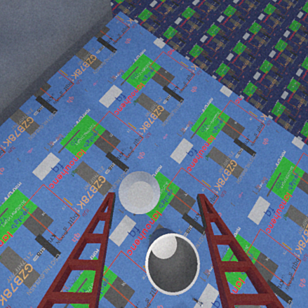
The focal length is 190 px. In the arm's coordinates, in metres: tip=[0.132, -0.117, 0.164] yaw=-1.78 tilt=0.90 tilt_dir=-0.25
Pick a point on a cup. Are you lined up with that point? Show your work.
Cup: at (171, 261)
Where the gripper would land, going straight down: (148, 189)
Error right in the image ≈ 0.051 m
Error up in the image ≈ -0.126 m
Image right, in the arm's axes = (cos(yaw), sin(yaw)) = (cos(-1.78), sin(-1.78)) = (-0.208, -0.978)
Image up, in the arm's axes = (-sin(yaw), cos(yaw)) = (0.978, -0.208)
Move = error right · image right + error up · image up = 0.051 · (-0.208, -0.978) + (-0.126) · (0.978, -0.208) = (-0.134, -0.024) m
New position = tip + move = (0.132, -0.117) + (-0.134, -0.024) = (-0.002, -0.141) m
Distance to move = √((-0.134)² + (-0.024)²) = 0.136 m
Lined up (within 0.02 m)? 0.136 ≥ 0.02, so no
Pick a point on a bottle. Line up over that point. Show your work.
Bottle: at (139, 192)
Where the gripper would land, going straight down: (148, 189)
Error right in the image ≈ -0.011 m
Error up in the image ≈ -0.003 m
Image right, in the arm's axes = (cos(yaw), sin(yaw)) = (cos(-1.78), sin(-1.78)) = (-0.208, -0.978)
Image up, in the arm's axes = (-sin(yaw), cos(yaw)) = (0.978, -0.208)
Move = error right · image right + error up · image up = -0.011 · (-0.208, -0.978) + (-0.003) · (0.978, -0.208) = (-0.001, 0.011) m
New position = tip + move = (0.132, -0.117) + (-0.001, 0.011) = (0.131, -0.106) m
Distance to move = √((-0.001)² + 0.011²) = 0.011 m
Lined up already (within 0.02 m)? 0.011 < 0.02, so yes
